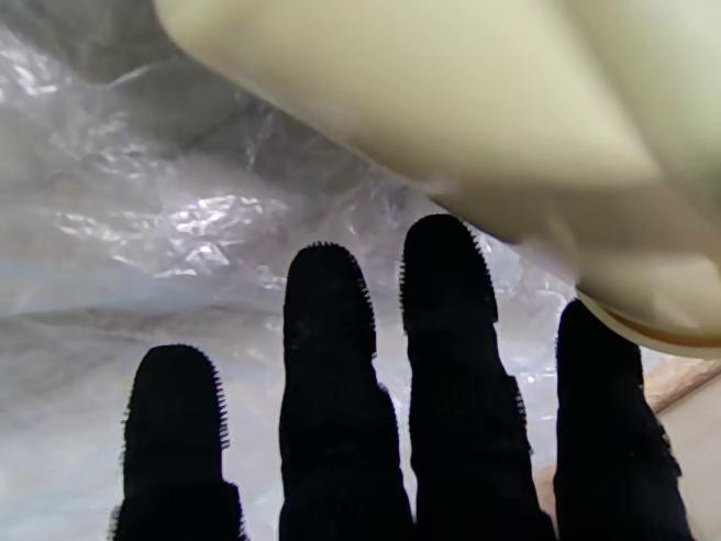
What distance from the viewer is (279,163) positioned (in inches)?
5.81

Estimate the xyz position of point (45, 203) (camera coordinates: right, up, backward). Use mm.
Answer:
(-63, 14, -136)

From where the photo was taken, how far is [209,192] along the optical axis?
0.147m

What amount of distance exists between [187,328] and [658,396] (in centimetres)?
30.8

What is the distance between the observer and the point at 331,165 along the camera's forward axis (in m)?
0.153

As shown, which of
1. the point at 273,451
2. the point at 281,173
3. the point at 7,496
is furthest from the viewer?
the point at 273,451

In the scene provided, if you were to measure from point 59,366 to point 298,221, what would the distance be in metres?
0.071

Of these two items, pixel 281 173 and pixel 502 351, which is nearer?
pixel 281 173

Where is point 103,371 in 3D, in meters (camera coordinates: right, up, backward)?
(-0.067, -0.027, -0.174)

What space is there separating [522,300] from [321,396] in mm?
139

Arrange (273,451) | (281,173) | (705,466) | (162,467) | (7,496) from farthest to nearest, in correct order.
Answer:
(705,466) > (273,451) > (7,496) > (281,173) > (162,467)

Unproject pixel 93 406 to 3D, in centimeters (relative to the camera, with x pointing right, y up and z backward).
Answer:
(-7.3, -3.8, -18.2)

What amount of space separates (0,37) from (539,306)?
18.7cm

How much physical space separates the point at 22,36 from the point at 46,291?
6.0 cm

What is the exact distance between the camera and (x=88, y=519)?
0.220 m

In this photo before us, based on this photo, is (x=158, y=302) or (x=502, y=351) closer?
(x=158, y=302)

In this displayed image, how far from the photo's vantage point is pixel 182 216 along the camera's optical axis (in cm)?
14.9

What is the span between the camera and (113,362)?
0.174m

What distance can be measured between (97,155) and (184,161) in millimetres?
16

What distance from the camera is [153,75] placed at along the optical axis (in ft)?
0.408

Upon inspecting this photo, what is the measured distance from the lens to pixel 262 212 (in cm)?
15.6

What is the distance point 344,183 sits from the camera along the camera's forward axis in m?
0.158

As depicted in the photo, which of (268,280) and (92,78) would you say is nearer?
(92,78)
